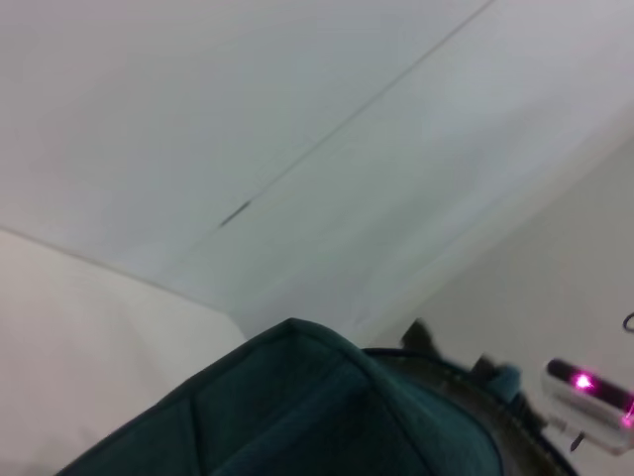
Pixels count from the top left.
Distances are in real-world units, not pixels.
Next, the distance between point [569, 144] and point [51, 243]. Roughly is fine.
About 113 centimetres.
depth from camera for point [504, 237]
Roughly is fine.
About 173 centimetres.
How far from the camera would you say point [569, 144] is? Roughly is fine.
About 132 centimetres.
